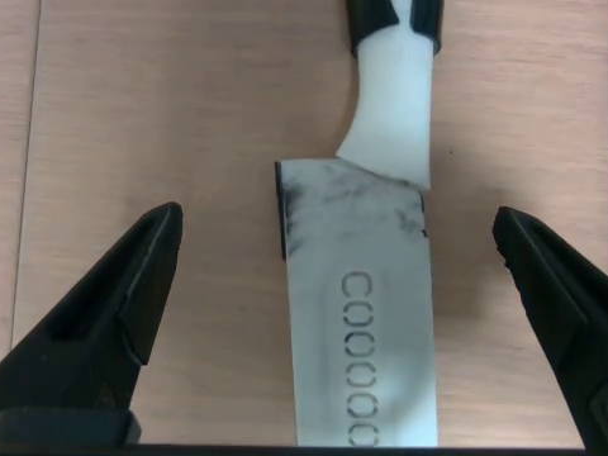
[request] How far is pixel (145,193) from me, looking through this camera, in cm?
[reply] 14.9 centimetres.
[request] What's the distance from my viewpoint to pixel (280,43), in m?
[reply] 0.156 metres.
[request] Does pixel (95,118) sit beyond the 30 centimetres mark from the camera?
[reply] No.
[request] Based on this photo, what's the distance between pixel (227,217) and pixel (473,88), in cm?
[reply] 10.3 centimetres.
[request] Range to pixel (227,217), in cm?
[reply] 14.9 centimetres.
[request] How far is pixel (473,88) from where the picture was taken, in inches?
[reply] 6.0 inches.
